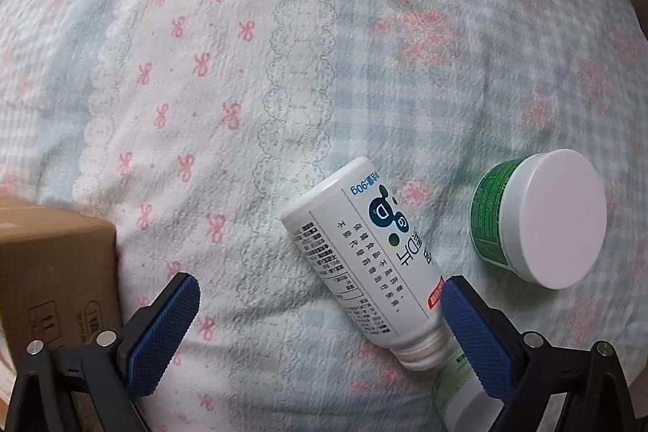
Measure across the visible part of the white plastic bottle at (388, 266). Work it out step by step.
True size ≈ 5.0 cm
Edge pixels: (337, 301), (423, 243)
Size in the image = √((423 − 337)² + (301 − 243)²) = 104 px
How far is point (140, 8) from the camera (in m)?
0.15
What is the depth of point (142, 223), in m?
0.15
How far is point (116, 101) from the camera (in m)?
0.15
